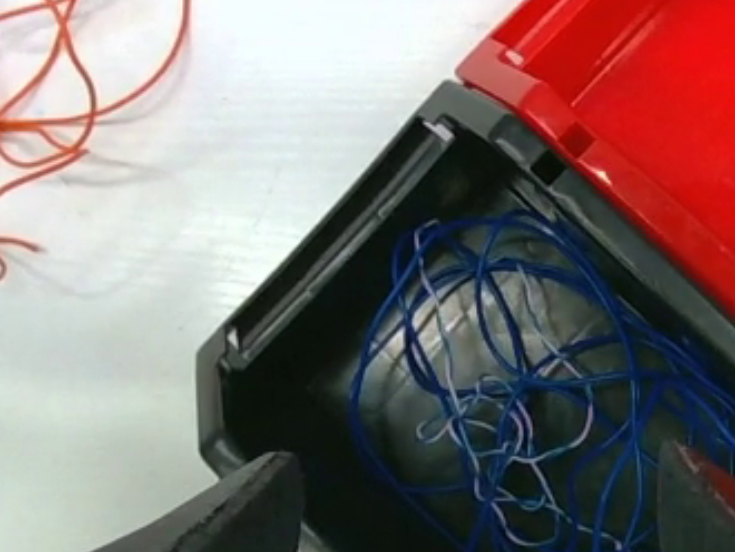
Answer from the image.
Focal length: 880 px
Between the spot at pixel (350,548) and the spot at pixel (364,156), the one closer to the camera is the spot at pixel (350,548).
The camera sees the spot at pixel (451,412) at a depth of 29.1 centimetres.
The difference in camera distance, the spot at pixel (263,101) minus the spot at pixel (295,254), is 4.9 centimetres.
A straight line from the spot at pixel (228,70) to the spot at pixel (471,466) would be 16.8 centimetres long.
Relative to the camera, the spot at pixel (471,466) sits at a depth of 28.8 centimetres.
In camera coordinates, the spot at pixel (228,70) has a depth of 33.8 centimetres.
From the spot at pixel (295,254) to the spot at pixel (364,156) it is 5.4 centimetres.
